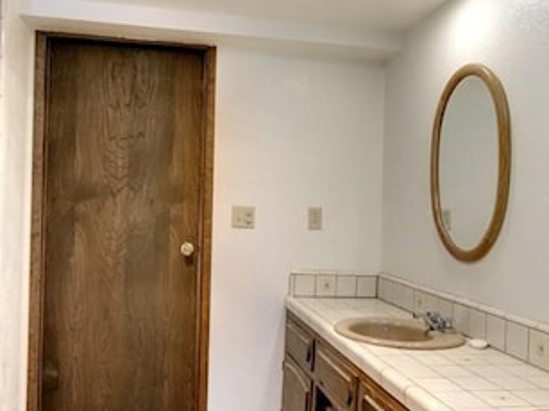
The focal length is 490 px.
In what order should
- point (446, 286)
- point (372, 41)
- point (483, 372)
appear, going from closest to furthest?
point (483, 372), point (446, 286), point (372, 41)

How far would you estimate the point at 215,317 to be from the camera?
2522 millimetres

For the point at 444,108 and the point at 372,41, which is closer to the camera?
the point at 444,108

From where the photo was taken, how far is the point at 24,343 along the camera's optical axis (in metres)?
2.31

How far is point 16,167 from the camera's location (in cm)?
221

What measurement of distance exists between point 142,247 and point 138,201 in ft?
0.80

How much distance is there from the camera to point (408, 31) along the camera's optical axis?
8.00 ft

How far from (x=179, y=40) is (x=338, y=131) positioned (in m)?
0.95

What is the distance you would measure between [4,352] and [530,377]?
202cm

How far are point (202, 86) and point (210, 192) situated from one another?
0.57 meters

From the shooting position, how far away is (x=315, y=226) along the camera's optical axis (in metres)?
2.64

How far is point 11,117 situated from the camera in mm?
2104

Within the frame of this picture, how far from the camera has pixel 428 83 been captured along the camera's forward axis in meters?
2.26

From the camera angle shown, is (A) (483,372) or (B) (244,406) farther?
(B) (244,406)

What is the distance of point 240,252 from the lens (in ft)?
8.37

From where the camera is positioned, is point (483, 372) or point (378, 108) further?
point (378, 108)

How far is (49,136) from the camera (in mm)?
2420

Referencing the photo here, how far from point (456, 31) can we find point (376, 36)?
523 millimetres

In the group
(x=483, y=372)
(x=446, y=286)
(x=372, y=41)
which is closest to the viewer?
(x=483, y=372)

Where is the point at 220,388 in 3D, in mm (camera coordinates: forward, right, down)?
(2527, -285, 957)

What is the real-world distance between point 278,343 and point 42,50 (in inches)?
74.5

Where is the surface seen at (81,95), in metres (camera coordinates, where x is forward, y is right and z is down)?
(2.46, -0.99, -0.56)

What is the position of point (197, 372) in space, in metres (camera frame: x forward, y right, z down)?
(2.54, -0.41, 0.88)
